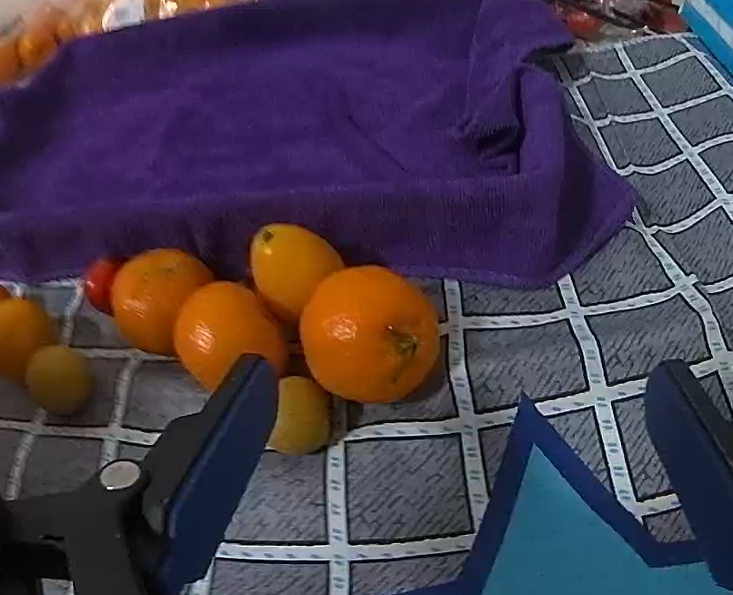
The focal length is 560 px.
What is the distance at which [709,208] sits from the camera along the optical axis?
0.200m

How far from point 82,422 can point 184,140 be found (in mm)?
168

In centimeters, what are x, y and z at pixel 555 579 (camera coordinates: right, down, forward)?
(4.8, 7.9, 13.4)

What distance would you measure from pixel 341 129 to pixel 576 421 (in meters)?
0.186

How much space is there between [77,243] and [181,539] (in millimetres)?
191

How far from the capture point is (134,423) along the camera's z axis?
19.1 cm

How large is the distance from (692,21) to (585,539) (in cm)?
30.6

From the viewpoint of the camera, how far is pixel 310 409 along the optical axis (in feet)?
0.561

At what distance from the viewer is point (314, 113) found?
29.0cm

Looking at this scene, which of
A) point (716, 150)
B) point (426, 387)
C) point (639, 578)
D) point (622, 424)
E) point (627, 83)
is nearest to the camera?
point (639, 578)

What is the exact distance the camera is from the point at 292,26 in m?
0.336

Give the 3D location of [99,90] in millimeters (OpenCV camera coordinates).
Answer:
(-197, -138, 350)

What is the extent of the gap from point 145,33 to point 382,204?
273 millimetres

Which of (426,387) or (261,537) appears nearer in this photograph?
(261,537)

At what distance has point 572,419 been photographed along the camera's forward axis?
163mm

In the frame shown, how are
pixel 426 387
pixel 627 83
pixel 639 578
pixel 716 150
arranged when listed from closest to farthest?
pixel 639 578, pixel 426 387, pixel 716 150, pixel 627 83

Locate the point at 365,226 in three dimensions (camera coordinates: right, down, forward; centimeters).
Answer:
(-0.1, -2.5, 20.2)

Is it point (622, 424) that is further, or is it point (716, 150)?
point (716, 150)

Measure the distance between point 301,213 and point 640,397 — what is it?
132 mm

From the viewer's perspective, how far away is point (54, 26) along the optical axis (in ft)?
1.426

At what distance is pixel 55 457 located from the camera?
0.607ft

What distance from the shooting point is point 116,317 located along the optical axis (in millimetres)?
199
